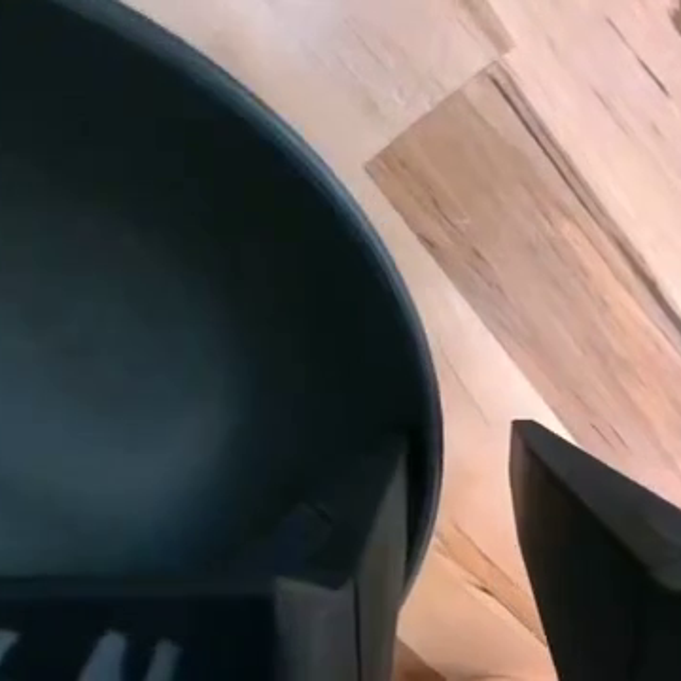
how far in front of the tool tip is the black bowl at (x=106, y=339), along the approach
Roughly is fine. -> Still 0.04 metres.
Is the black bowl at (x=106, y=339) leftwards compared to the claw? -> Yep.
